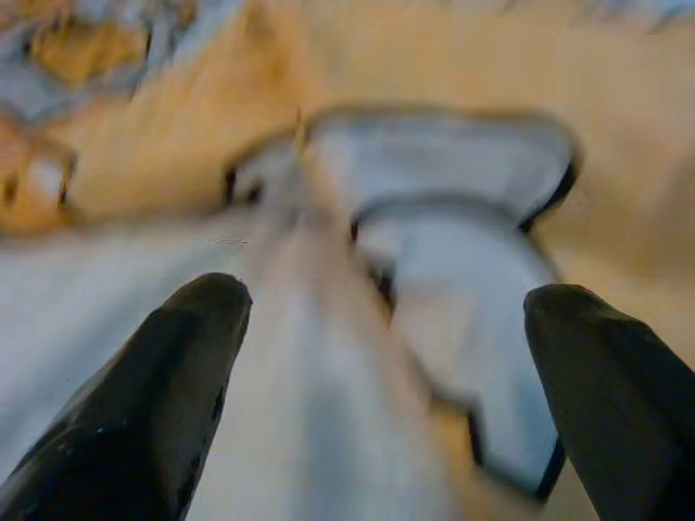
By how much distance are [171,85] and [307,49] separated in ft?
0.346

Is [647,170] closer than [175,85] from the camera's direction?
Yes

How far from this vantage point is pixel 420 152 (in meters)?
0.185

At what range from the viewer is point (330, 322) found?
0.599ft

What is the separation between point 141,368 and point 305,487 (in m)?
0.107

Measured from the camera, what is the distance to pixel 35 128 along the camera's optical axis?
0.282 metres

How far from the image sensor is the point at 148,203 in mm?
227

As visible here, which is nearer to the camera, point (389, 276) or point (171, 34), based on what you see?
point (389, 276)

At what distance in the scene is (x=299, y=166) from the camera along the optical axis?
0.210m

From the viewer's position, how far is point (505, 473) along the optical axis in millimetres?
148

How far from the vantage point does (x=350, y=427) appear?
0.528ft

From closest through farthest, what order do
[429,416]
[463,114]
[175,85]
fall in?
[429,416], [463,114], [175,85]

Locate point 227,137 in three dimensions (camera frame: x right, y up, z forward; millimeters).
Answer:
(-60, 63, 218)

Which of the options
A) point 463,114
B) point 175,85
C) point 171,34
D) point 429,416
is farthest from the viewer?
point 171,34

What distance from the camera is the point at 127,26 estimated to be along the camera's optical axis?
396mm

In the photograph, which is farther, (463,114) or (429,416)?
(463,114)

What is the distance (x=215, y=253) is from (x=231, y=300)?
11.9 centimetres

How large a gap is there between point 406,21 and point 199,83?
125 mm

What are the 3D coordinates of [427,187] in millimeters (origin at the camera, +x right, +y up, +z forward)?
(32, 32, 183)

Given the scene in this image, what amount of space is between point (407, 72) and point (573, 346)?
6.25 inches

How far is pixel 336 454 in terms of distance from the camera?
0.513ft

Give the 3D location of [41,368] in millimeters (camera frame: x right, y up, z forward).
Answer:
(-120, -40, 173)

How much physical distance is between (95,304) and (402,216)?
0.446 feet
